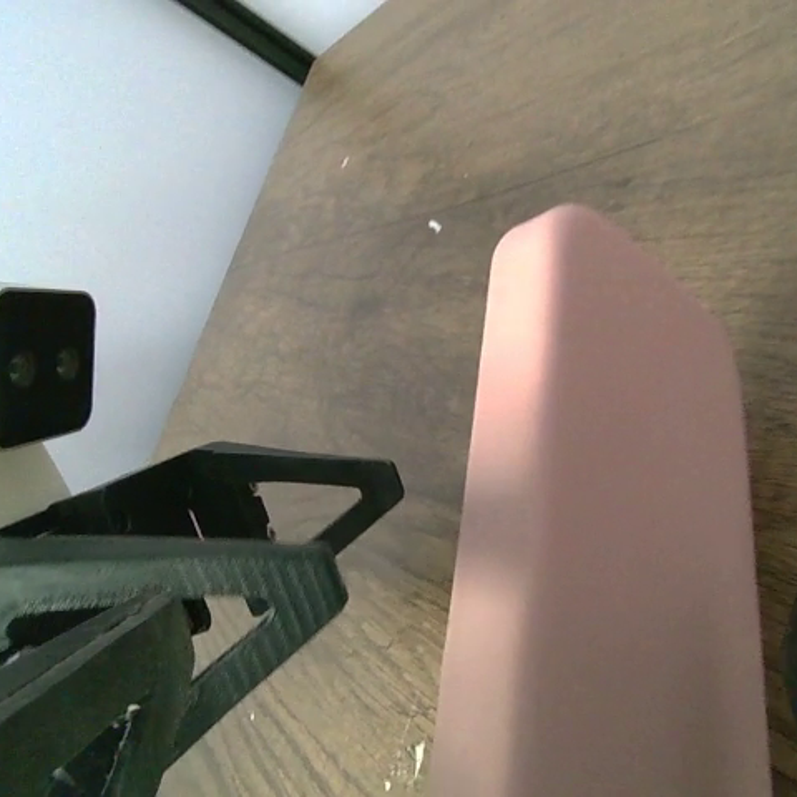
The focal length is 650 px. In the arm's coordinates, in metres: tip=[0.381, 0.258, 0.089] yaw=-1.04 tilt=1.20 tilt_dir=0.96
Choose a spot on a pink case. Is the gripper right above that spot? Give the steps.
Pink case: at (585, 435)
Where the gripper would land: (746, 690)
Error right in the image ≈ 0.021 m (measured parallel to the ground, though from here the point appears left of the landing spot)
Error up in the image ≈ 0.025 m
Image right, in the arm's axes = (cos(yaw), sin(yaw)) = (cos(-1.04), sin(-1.04)) = (0.506, -0.862)
Image up, in the arm's axes = (-sin(yaw), cos(yaw)) = (0.862, 0.506)
Move = error right × image right + error up × image up = 0.021 × (0.506, -0.862) + 0.025 × (0.862, 0.506) = (0.032, -0.005) m
Goal = tip + move = (0.381, 0.258) + (0.032, -0.005) = (0.413, 0.253) m
Length of the move = √(0.032² + (-0.005)²) = 0.032 m
Lined up (within 0.02 m)? 0.032 ≥ 0.02, so no
